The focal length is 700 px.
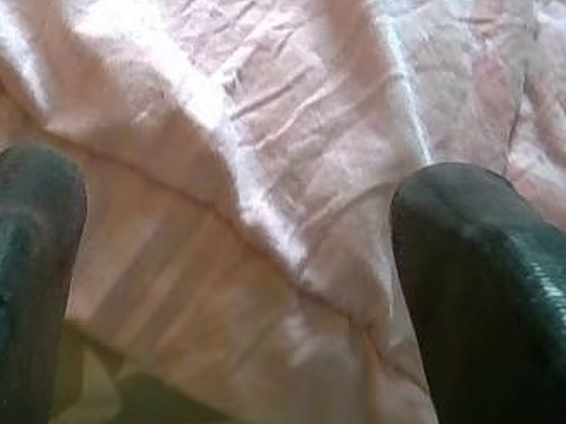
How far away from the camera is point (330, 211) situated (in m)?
0.224

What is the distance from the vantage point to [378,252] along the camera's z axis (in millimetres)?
224

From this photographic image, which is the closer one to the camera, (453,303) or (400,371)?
(453,303)

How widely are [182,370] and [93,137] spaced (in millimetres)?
83

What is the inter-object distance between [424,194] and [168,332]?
0.147 metres

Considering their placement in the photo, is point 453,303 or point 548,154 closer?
point 453,303

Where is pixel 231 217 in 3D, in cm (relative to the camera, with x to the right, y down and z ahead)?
(-1.7, 0.2, 22.0)

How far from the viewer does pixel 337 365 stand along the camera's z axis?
0.755 feet

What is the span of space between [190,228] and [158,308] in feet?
0.095

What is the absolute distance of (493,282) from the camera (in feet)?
0.247

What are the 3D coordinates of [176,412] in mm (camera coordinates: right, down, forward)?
(-42, 77, 269)

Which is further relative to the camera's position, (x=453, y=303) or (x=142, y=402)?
(x=142, y=402)

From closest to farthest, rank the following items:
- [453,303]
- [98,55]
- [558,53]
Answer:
1. [453,303]
2. [98,55]
3. [558,53]

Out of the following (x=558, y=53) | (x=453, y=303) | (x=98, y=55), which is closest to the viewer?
(x=453, y=303)

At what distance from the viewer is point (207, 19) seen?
0.236 m

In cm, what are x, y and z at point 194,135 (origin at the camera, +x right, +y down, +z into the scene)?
(-2.9, -2.4, 21.6)

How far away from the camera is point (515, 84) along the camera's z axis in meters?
0.238

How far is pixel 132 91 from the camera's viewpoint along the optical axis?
213 mm

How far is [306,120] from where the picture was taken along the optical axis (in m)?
0.230

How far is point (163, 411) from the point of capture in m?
0.267

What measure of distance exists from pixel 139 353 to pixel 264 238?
0.189 feet

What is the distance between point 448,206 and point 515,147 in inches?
6.05

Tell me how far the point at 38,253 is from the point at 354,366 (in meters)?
0.172
